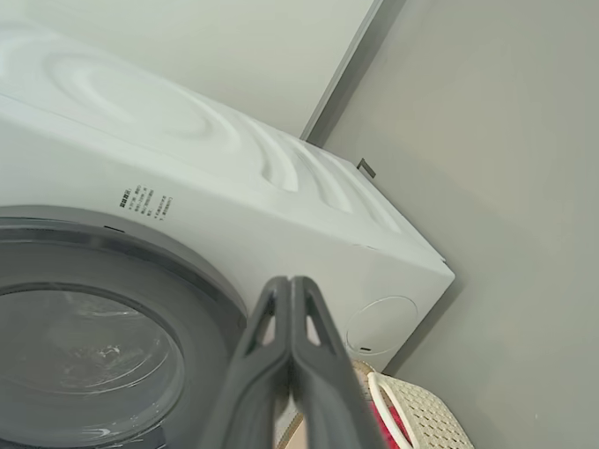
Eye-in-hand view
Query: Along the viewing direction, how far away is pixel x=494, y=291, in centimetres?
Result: 59.1 cm
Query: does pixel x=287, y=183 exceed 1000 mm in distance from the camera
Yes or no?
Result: no
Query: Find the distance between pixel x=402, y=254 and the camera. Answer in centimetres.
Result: 55.0 cm
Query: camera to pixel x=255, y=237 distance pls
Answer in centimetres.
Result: 47.5 cm
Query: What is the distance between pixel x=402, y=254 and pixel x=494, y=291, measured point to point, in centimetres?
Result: 15.0 cm
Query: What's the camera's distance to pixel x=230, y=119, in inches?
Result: 27.1 in
